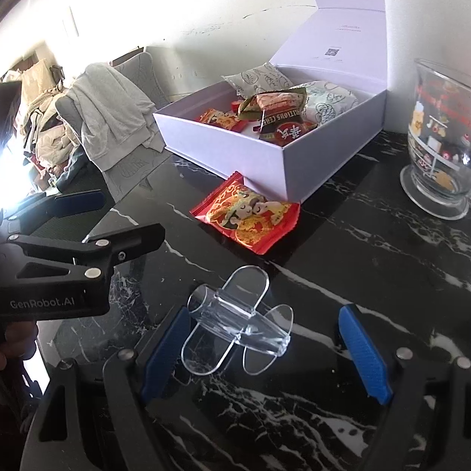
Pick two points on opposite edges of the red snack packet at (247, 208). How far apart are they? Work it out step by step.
Real span ≈ 3.9 cm
Edge pixels: (231, 238), (257, 193)
Span in the image = √((257 − 231)² + (238 − 193)²) = 52 px
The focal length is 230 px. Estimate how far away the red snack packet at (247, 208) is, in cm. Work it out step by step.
Distance from the camera = focal length × real span ÷ span in the image = 230 × 3.9 ÷ 52 = 17.2 cm
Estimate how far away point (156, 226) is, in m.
0.131
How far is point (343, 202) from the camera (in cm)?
18.1
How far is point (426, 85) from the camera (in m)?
0.097
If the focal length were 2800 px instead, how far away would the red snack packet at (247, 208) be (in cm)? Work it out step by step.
Distance from the camera = focal length × real span ÷ span in the image = 2800 × 3.9 ÷ 52 = 210.0 cm
